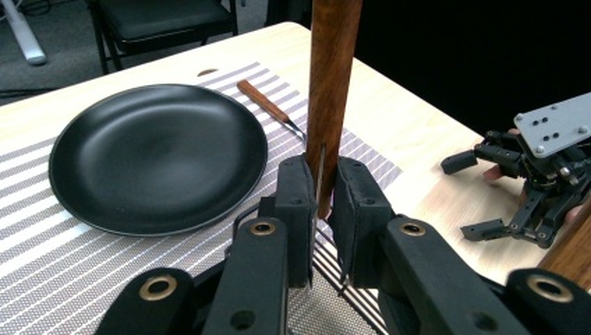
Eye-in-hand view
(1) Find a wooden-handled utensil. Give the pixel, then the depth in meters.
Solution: (332, 84), 0.080 metres
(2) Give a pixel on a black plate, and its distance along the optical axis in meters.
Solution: (158, 155), 0.330 metres
